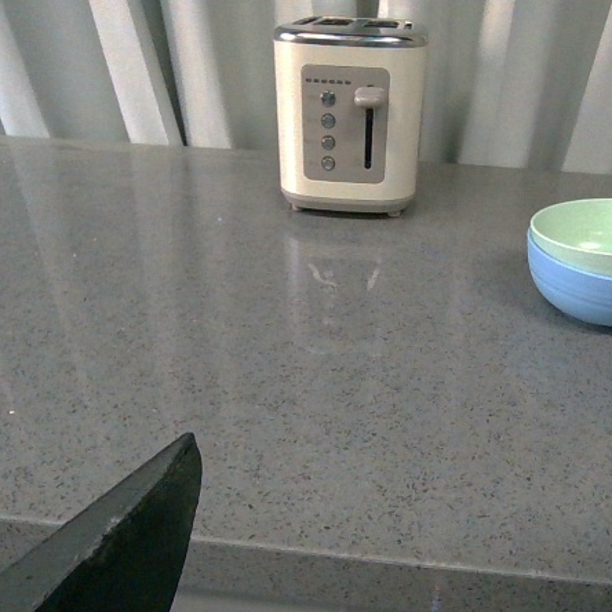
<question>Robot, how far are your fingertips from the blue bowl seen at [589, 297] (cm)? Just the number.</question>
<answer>33.0</answer>
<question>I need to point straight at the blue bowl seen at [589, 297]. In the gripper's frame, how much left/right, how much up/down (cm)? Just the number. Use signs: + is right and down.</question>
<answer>[14.6, 10.1]</answer>
